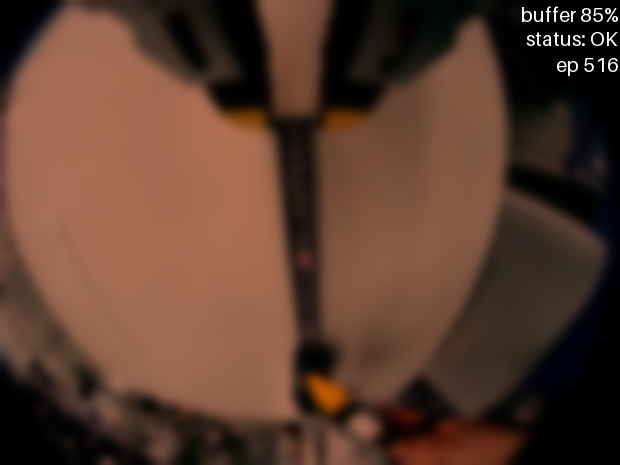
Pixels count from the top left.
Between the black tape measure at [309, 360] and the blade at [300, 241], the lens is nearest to the blade.
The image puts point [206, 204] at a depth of 14.4 centimetres.
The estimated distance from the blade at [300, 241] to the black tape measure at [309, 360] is 15.3 centimetres.
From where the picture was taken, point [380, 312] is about 20.8 centimetres away.
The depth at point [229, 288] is 17.8 centimetres.
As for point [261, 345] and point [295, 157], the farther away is point [261, 345].
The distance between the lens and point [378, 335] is 23.0 centimetres.
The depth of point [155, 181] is 13.2 centimetres.
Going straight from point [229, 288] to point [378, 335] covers 19.4 centimetres.
